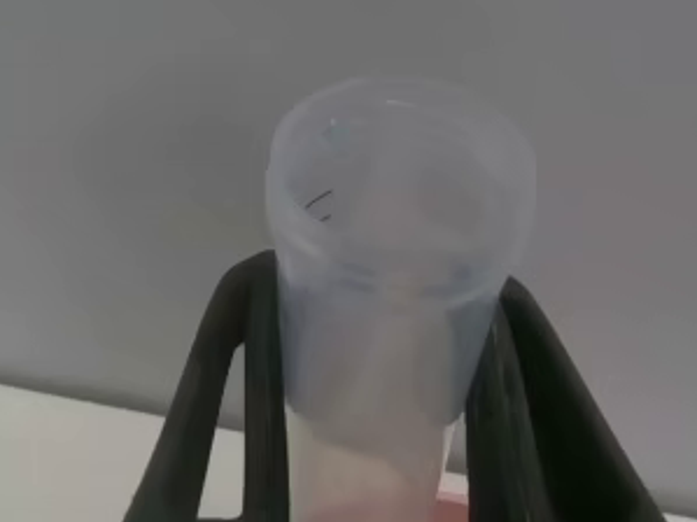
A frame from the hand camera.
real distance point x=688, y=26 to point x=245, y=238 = 13.8 cm
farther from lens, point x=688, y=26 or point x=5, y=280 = point x=5, y=280
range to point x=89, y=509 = 27.5 cm
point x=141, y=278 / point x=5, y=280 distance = 5.5 cm
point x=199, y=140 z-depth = 22.6 cm
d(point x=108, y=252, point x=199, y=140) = 6.1 cm
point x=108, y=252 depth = 25.9 cm
